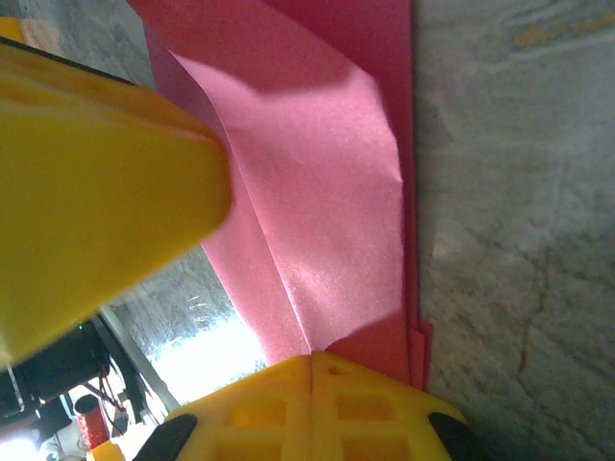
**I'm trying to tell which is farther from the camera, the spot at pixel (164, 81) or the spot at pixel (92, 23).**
the spot at pixel (92, 23)

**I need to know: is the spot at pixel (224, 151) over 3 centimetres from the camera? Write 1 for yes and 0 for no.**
1

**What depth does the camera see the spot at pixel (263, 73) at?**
roughly 7.2 centimetres

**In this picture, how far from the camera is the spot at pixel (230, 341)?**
roughly 13.6 centimetres

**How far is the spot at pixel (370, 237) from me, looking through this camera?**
roughly 6.7 centimetres

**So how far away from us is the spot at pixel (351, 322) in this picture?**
roughly 7.7 centimetres

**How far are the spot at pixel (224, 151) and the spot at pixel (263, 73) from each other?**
roughly 2.0 centimetres

